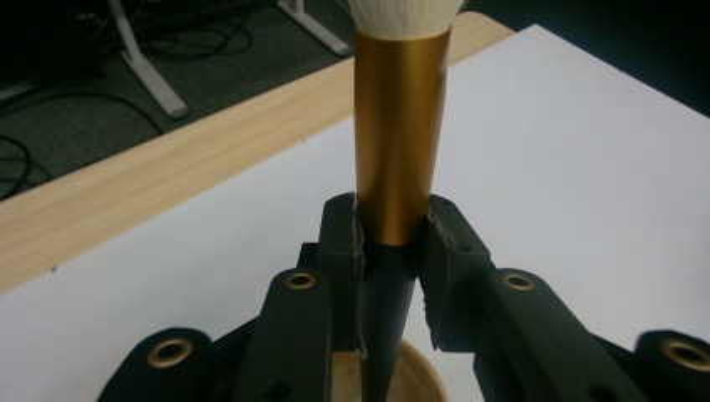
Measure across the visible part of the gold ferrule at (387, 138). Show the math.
Actual span ≈ 1.8 cm
Edges: (355, 138), (437, 138)
Apparent span = 437 − 355 = 82 px
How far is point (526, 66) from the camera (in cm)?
43.8
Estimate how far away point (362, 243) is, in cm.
8.6
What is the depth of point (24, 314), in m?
0.218
